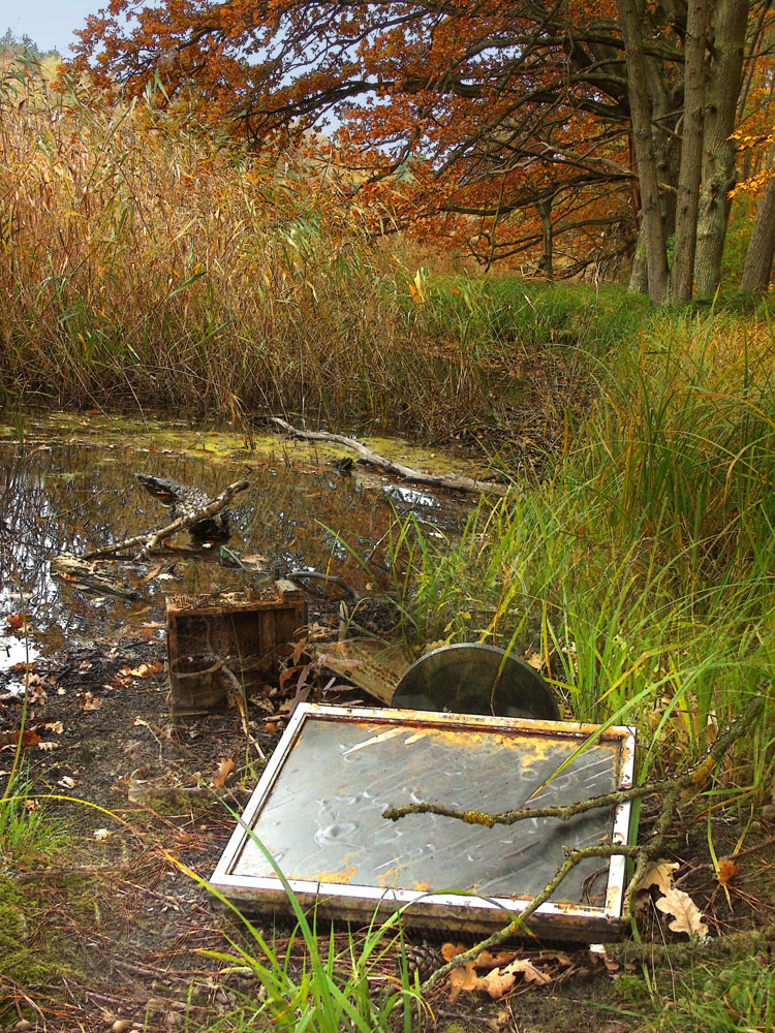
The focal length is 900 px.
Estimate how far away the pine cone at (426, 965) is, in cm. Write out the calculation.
Opposite edges: (406, 962), (443, 962)
Physical size ≈ 6.8 cm
Apparent size = 443 - 406 = 37 px
Depth = focal length * physical size / apparent size = 900 * 6.8 / 37 = 165.4 cm
